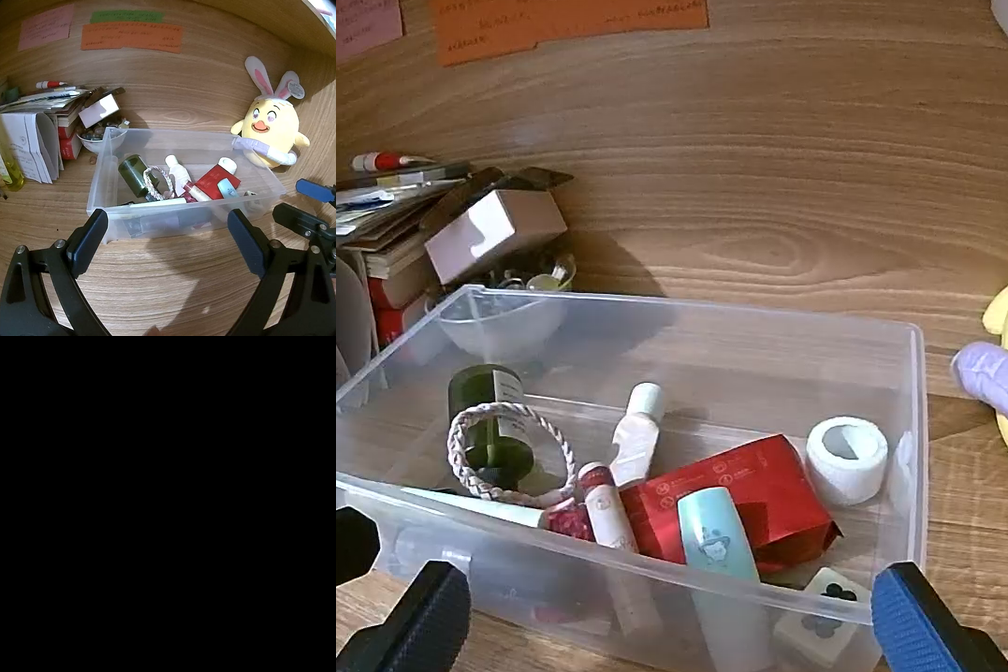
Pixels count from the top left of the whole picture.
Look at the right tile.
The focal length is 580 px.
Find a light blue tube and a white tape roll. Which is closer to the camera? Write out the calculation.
Light blue tube: pixel (720, 533), depth ~ 21.3 cm
White tape roll: pixel (848, 459), depth ~ 27.0 cm
Comparison: 21.3 < 27.0
Answer: light blue tube
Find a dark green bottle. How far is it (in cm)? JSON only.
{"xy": [481, 397], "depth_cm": 27.2}
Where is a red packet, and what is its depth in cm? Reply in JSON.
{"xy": [743, 491], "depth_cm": 24.3}
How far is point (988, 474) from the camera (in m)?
0.271
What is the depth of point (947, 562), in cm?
23.3
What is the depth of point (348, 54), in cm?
36.0
